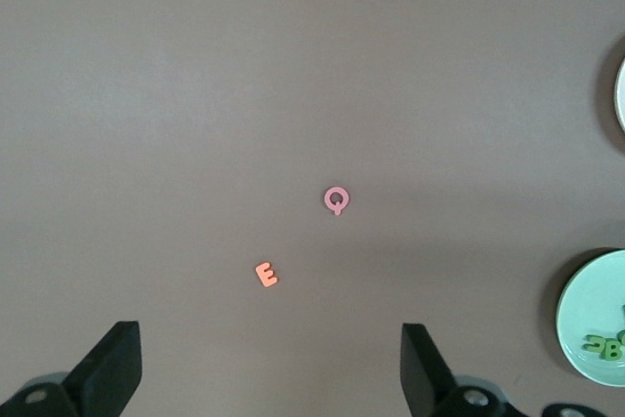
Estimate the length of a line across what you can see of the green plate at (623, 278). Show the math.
Actual size ≈ 18.7 cm
Edge pixels: (608, 254), (608, 385)
Size in the image = 385 - 254 = 131 px
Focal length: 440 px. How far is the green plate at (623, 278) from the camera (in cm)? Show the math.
Distance = focal length × actual size / size in the image = 440 × 18.7 / 131 = 62.8 cm
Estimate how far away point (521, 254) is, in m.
0.630
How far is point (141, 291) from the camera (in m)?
0.625
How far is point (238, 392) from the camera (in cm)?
64.2
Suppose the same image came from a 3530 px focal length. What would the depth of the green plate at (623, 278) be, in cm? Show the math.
Distance = focal length × actual size / size in the image = 3530 × 18.7 / 131 = 503.9 cm
